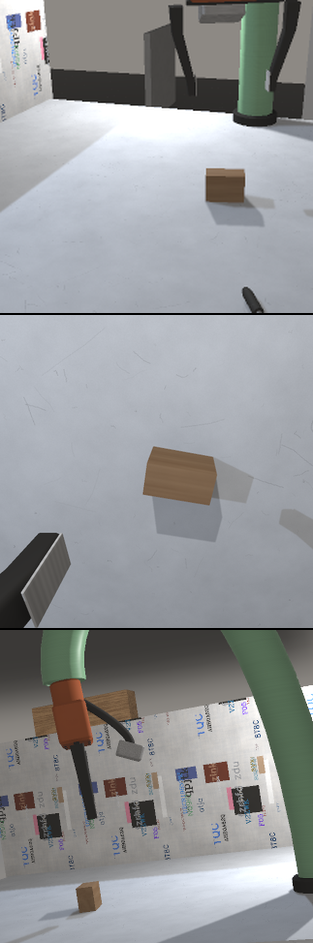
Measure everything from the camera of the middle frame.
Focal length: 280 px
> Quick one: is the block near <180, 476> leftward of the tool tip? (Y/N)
Y
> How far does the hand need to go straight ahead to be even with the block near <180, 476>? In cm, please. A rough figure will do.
Approx. 10 cm
